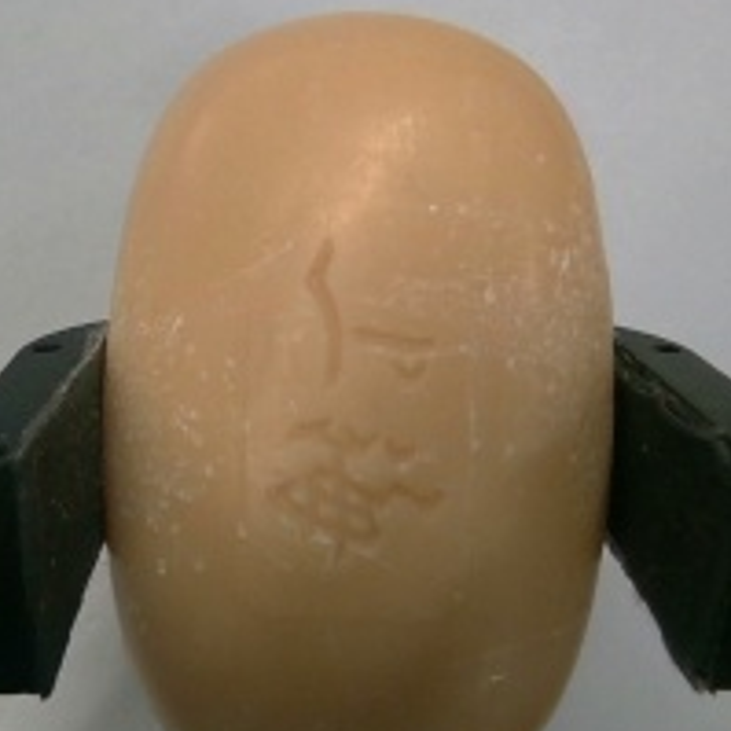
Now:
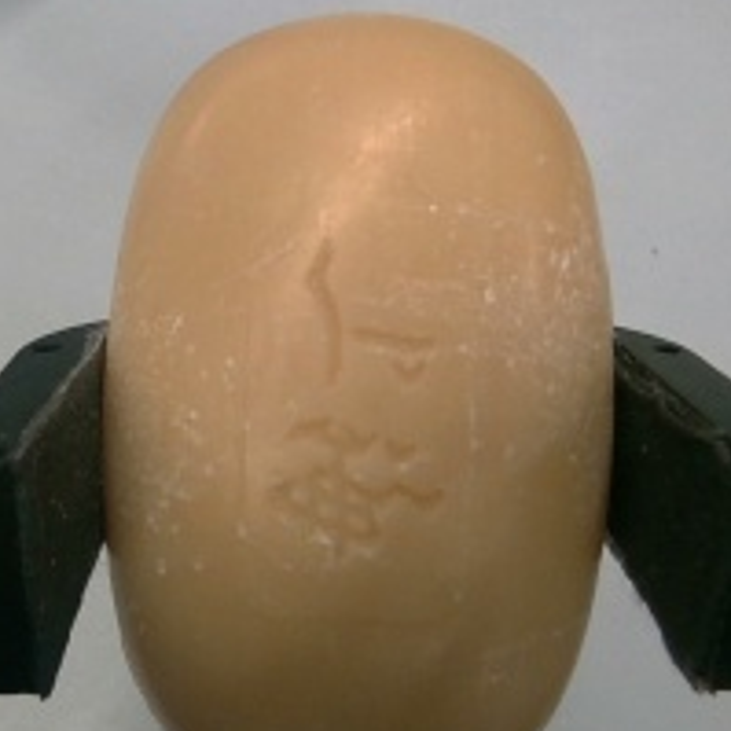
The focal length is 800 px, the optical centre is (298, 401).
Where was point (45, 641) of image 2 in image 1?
on the gripper
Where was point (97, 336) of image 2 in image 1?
on the gripper
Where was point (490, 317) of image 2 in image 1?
moved
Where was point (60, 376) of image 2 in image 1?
on the gripper
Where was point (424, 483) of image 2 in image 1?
moved
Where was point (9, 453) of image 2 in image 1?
on the gripper
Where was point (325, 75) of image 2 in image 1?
moved
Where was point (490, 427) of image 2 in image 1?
moved
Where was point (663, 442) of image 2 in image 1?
on the gripper
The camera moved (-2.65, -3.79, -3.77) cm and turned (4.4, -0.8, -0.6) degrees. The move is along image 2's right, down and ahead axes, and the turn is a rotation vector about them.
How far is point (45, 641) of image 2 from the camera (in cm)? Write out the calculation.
Match in image 1: it moves with the camera, so can't triangulate
Depth ≈ 7.8 cm
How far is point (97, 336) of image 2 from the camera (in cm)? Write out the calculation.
Match in image 1: it moves with the camera, so can't triangulate
Depth ≈ 9.8 cm
